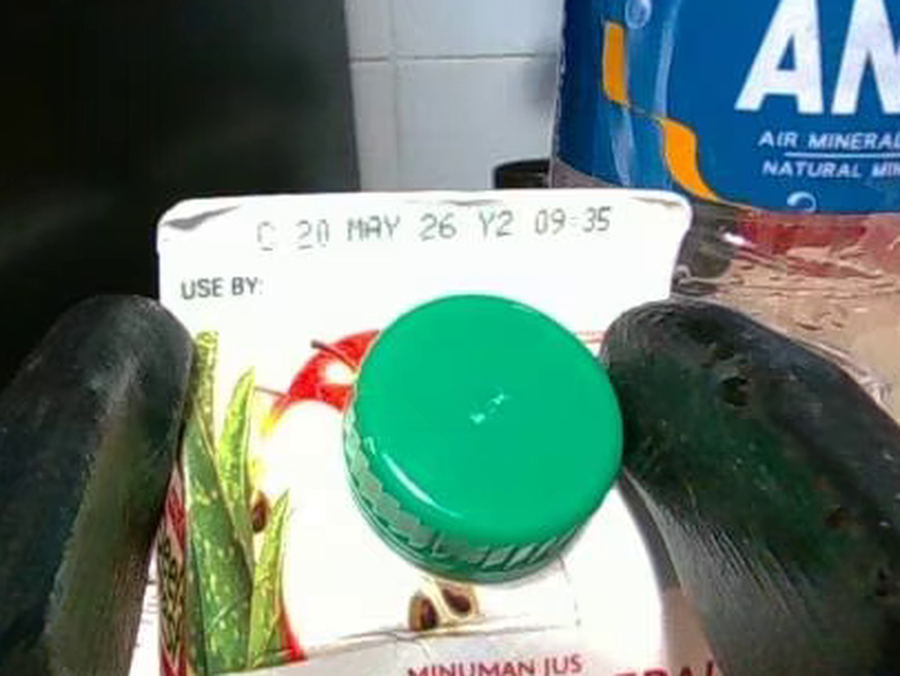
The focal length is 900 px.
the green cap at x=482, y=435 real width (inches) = 1.1
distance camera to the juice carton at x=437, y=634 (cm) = 9.1
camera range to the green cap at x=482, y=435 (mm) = 89
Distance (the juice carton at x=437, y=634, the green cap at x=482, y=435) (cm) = 2.1
